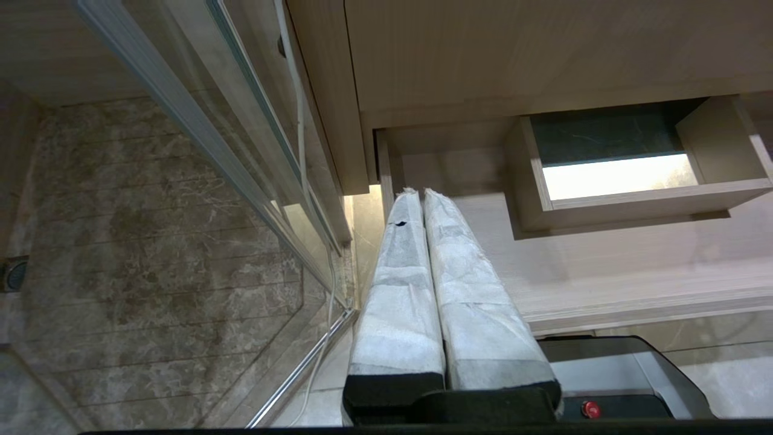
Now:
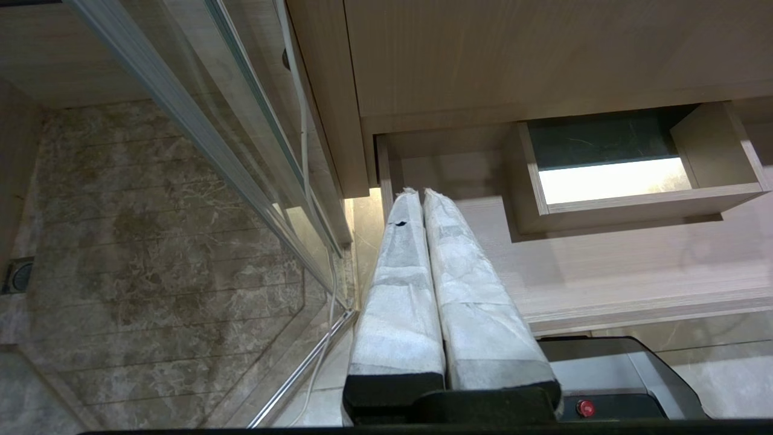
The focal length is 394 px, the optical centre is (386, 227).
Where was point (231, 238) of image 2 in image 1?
[229, 237]
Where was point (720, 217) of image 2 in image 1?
[727, 214]
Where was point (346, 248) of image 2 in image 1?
[346, 246]
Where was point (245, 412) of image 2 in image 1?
[242, 413]
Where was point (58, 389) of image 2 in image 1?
[52, 390]
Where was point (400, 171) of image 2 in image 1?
[401, 168]
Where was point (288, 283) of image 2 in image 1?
[286, 282]
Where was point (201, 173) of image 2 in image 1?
[198, 170]
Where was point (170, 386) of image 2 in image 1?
[167, 387]
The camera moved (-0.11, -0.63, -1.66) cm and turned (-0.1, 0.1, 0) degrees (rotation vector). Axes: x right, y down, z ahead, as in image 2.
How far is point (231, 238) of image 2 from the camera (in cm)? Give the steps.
Same point in image 1: (229, 237)
Lens distortion: small
Corrected for the turn = (229, 237) rotated by (0.1, -0.1, 0) degrees = (228, 236)
Disparity in x = 228 - 231 = -3 px, too small to triangulate
Depth: about 105.1 cm
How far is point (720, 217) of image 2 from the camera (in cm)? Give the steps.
Same point in image 1: (727, 214)
Lens distortion: small
Corrected for the turn = (727, 214) rotated by (0.1, -0.1, 0) degrees = (726, 213)
Disparity in x = 726 - 720 = 6 px, too small to triangulate
Depth: about 80.1 cm
